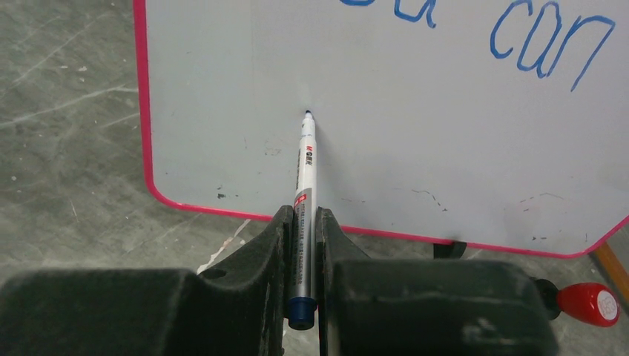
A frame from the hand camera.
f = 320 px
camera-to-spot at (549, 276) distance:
35.3 centimeters
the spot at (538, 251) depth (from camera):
31.9 centimeters
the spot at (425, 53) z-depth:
18.7 centimeters
